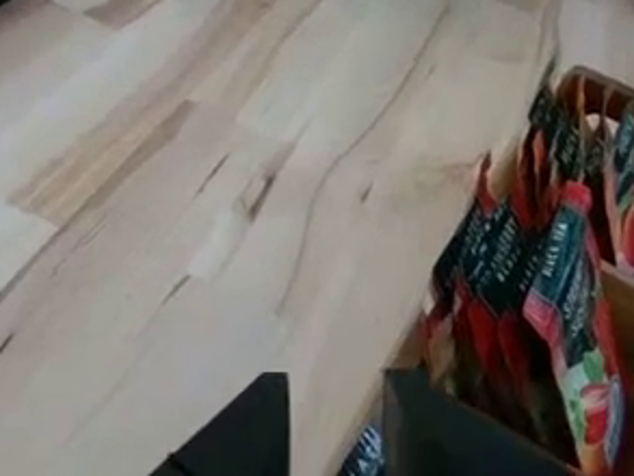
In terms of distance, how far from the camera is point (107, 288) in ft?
0.726

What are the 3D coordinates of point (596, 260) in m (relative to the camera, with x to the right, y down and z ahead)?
(0.079, 0.007, 0.204)

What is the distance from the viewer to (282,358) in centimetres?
22.1

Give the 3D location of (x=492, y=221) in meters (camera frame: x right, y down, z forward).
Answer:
(0.046, -0.004, 0.189)

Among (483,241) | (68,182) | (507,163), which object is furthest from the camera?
(68,182)

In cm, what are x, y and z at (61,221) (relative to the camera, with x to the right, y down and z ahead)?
(-8.7, -0.5, 23.5)

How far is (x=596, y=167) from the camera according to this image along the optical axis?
0.226 metres

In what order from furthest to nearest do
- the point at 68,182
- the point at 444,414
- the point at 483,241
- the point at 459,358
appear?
1. the point at 68,182
2. the point at 483,241
3. the point at 459,358
4. the point at 444,414

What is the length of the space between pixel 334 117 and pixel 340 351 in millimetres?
127

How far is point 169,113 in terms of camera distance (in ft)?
0.951

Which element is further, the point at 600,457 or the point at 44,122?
the point at 44,122

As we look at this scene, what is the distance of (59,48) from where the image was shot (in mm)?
300

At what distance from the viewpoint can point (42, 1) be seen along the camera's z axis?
322mm

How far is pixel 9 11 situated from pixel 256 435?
290 millimetres

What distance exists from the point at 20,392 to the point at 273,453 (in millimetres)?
138

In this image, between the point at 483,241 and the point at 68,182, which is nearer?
the point at 483,241

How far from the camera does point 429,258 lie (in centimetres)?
27.1

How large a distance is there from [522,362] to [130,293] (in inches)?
4.88

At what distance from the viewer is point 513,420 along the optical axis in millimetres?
163

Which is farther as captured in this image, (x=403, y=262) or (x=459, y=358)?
(x=403, y=262)

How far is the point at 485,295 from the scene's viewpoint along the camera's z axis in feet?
0.553

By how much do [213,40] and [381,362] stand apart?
18.6 centimetres
